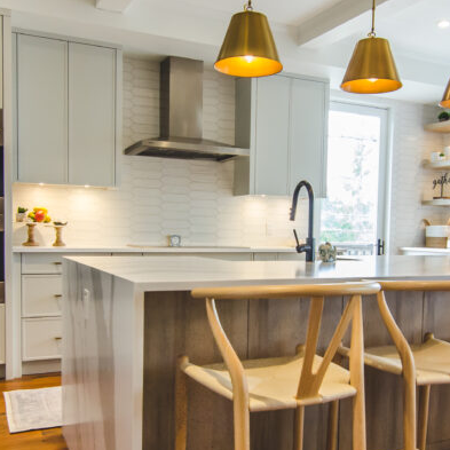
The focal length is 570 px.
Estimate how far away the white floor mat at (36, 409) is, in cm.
318.6
